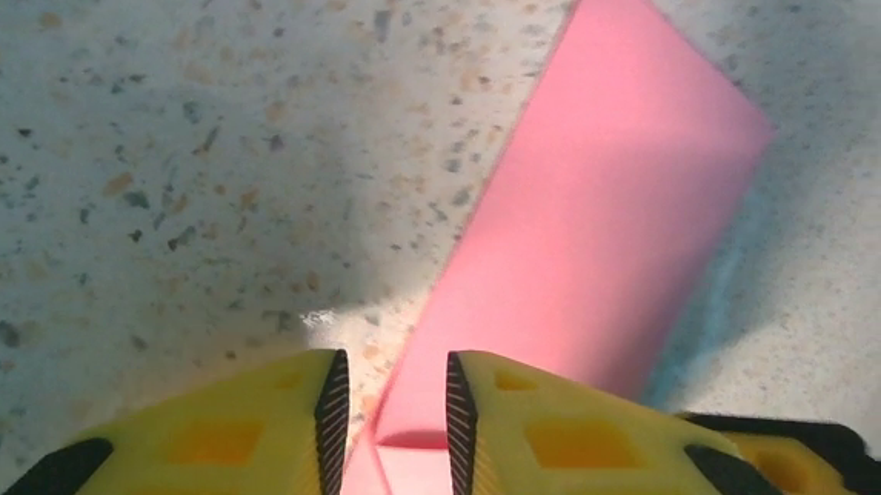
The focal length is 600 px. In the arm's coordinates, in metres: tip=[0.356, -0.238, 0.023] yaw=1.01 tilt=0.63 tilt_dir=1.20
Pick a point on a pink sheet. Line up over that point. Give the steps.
Pink sheet: pixel (620, 182)
Where the gripper would land: (357, 340)
Error right in the picture ≈ 0.067 m
Error up in the picture ≈ 0.014 m
Picture right, in the arm's axes = (cos(yaw), sin(yaw)) = (cos(1.01), sin(1.01)) = (0.532, 0.847)
Picture up, in the arm's axes = (-sin(yaw), cos(yaw)) = (-0.847, 0.532)
Move = error right * picture right + error up * picture up = 0.067 * (0.532, 0.847) + 0.014 * (-0.847, 0.532) = (0.024, 0.064) m
Goal = tip + move = (0.356, -0.238) + (0.024, 0.064) = (0.380, -0.174) m
Length of the move = sqrt(0.024^2 + 0.064^2) = 0.068 m
Lined up already (within 0.02 m)? 0.068 >= 0.02, so no
